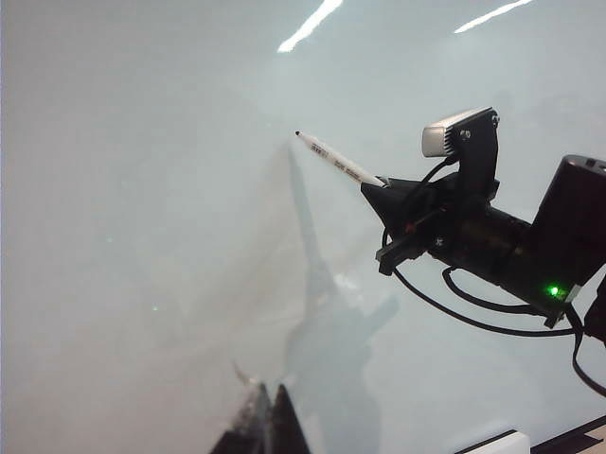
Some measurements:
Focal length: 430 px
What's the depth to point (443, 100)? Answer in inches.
22.6 inches
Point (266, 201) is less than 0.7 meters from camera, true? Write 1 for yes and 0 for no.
1
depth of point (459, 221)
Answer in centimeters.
34.9 centimeters
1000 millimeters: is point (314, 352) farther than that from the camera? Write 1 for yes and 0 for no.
0
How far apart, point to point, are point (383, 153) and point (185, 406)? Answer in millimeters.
395 millimeters
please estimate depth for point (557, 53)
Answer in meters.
0.621 meters
